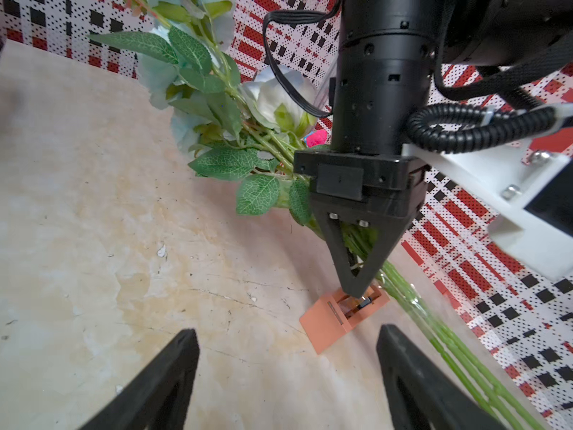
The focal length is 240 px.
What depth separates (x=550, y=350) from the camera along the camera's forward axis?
0.46m

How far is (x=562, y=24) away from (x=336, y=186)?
143mm

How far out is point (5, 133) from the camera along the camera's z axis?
277 mm

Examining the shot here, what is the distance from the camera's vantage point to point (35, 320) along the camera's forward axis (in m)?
0.19

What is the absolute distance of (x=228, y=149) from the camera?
20.2 centimetres

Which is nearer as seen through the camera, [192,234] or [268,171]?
[268,171]

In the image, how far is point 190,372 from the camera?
96mm

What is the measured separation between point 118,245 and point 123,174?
0.11 meters

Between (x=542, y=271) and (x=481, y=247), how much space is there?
1.701 feet

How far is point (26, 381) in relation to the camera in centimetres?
16.6

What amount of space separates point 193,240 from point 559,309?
649 millimetres

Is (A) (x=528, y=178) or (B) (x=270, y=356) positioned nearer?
(A) (x=528, y=178)

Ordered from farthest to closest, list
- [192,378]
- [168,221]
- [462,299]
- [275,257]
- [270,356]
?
1. [462,299]
2. [275,257]
3. [168,221]
4. [270,356]
5. [192,378]

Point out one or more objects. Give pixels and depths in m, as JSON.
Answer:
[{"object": "dispenser", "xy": [326, 323], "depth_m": 0.279}]

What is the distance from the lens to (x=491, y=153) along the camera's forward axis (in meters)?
0.12

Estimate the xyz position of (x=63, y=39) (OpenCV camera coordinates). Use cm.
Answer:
(-42.9, -31.3, 45.4)

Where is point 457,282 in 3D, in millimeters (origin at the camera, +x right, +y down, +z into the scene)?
(400, 147, 566)

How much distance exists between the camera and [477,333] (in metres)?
0.53
